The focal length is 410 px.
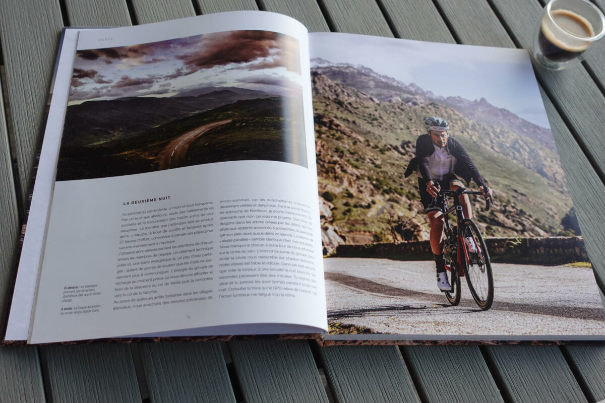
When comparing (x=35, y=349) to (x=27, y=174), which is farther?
(x=27, y=174)

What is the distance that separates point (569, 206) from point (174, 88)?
1.62ft

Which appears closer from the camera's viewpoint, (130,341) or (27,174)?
(130,341)

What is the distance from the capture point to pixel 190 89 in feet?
1.58

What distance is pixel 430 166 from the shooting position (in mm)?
488

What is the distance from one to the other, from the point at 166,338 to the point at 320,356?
15 cm

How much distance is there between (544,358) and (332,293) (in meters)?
0.22

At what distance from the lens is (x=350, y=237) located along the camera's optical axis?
45cm

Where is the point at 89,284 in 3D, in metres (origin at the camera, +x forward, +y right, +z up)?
(0.40, -0.21, -0.08)

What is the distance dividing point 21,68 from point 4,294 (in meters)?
0.29

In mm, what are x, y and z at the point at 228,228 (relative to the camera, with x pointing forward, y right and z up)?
(402, -73, -27)

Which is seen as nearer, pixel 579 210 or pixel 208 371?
pixel 208 371

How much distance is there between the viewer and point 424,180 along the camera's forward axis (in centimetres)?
48

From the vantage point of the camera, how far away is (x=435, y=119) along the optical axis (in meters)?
0.52

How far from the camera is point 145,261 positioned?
402mm

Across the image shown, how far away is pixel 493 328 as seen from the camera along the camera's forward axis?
1.32ft

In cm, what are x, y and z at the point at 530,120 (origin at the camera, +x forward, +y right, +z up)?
(54, 30, 11)

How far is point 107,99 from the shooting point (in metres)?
0.49

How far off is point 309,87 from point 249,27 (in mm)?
103

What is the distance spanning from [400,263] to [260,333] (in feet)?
0.54

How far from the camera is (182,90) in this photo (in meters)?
0.48
